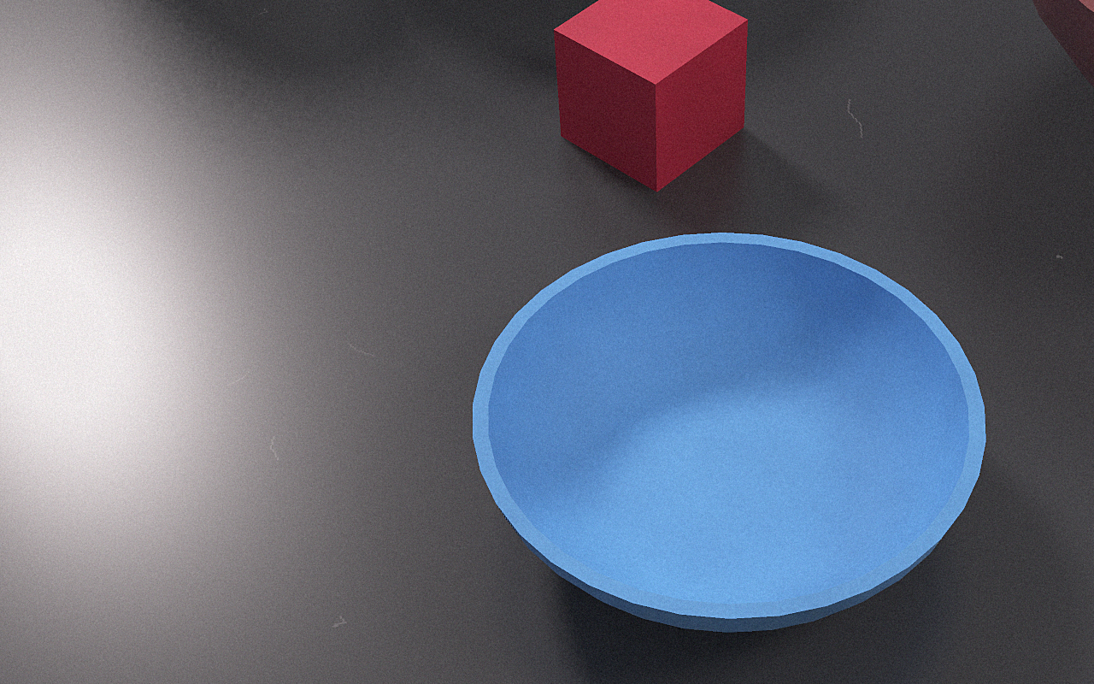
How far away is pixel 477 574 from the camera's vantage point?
323 mm

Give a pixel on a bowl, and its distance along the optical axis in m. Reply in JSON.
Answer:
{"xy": [728, 430], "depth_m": 0.339}

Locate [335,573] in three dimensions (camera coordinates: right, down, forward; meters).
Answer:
(-0.041, 0.045, 0.325)

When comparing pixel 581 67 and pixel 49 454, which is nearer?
pixel 49 454

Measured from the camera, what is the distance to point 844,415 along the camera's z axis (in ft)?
1.108

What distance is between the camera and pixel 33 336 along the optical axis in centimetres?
37.5

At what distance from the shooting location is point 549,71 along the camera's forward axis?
431mm

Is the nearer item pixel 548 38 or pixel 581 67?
pixel 581 67

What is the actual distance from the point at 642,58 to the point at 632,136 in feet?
0.064

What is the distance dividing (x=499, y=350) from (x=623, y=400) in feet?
0.104

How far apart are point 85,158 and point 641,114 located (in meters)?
0.142

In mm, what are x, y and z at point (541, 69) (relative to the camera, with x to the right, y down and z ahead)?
(-1, -71, 432)

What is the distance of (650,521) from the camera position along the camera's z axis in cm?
32.4

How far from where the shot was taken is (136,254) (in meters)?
0.392

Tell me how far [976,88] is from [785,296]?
105 millimetres

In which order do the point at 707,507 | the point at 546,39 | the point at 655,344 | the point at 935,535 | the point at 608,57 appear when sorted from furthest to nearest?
the point at 546,39
the point at 608,57
the point at 655,344
the point at 707,507
the point at 935,535

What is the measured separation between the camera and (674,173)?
1.306 ft

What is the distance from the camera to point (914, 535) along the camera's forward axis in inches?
11.95
